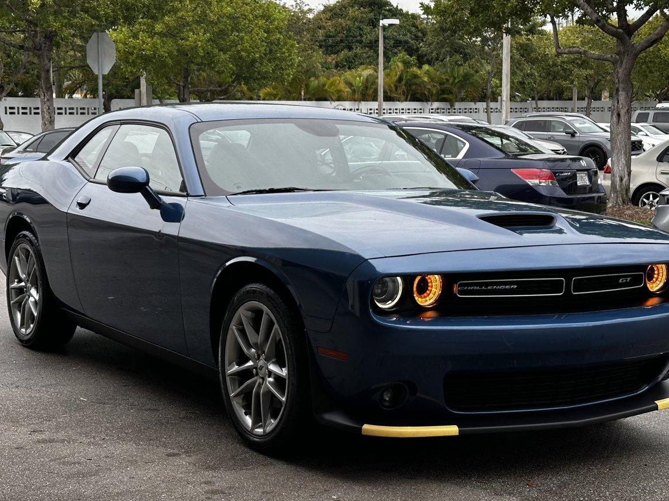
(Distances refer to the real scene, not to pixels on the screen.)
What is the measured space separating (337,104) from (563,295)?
5094cm

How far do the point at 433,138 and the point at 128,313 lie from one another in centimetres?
927

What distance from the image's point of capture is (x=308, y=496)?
13.9 feet

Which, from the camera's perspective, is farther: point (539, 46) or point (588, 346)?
point (539, 46)

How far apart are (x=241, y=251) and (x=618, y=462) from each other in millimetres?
1813

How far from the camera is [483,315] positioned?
4.24 metres

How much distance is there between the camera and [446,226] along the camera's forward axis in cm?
458

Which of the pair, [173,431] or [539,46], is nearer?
[173,431]

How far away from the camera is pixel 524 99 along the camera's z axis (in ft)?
213

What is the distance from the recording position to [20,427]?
520 centimetres

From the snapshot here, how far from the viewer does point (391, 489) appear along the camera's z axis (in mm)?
4312

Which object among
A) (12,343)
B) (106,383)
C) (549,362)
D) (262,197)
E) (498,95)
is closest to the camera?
(549,362)

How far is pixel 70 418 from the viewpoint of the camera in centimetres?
537

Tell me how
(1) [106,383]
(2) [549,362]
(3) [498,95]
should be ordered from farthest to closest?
(3) [498,95]
(1) [106,383]
(2) [549,362]

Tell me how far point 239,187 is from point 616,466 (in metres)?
2.11

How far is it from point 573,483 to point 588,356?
1.69 ft

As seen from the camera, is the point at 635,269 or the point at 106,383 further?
the point at 106,383

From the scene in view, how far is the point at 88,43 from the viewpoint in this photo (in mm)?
20416

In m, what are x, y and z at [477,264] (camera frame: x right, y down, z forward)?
(0.54, 0.05, 4.22)

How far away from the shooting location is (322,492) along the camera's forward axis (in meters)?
4.28

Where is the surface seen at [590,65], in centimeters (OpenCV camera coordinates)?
(1409, -1021, 6151)

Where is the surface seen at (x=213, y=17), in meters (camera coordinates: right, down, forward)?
(-4.29, -8.28, 39.77)

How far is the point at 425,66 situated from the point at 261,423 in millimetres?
55730
